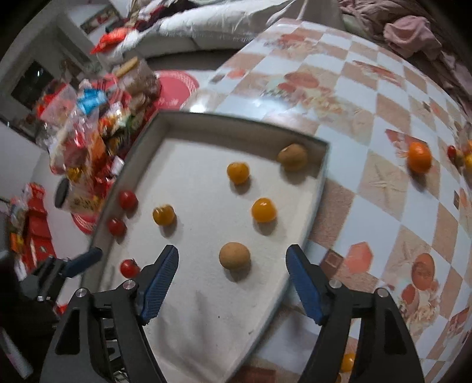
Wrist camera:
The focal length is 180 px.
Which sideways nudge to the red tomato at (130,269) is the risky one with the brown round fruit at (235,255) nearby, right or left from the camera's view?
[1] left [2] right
2
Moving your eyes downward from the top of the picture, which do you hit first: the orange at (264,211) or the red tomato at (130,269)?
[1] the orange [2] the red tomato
1
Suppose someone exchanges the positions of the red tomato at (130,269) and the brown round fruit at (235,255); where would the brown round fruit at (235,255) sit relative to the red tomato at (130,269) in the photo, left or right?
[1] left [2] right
1
